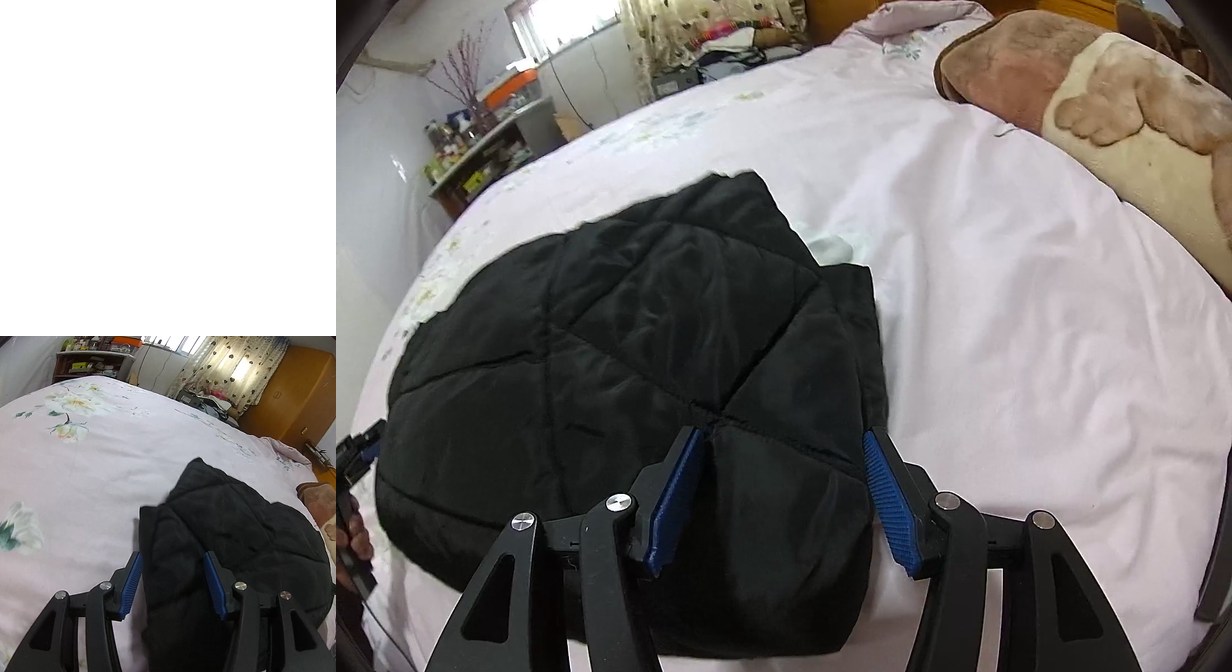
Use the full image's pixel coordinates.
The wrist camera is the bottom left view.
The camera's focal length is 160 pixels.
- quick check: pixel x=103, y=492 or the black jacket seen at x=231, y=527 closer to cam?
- The black jacket seen at x=231, y=527.
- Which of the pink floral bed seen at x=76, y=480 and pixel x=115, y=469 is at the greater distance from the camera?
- Pixel x=115, y=469.
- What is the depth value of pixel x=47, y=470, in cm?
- Roughly 16.8 centimetres.
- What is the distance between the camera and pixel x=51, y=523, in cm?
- Roughly 13.6 centimetres.
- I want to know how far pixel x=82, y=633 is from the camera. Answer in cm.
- Roughly 8.4 centimetres.
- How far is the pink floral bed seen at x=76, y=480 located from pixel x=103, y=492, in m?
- Roughly 0.043 metres.
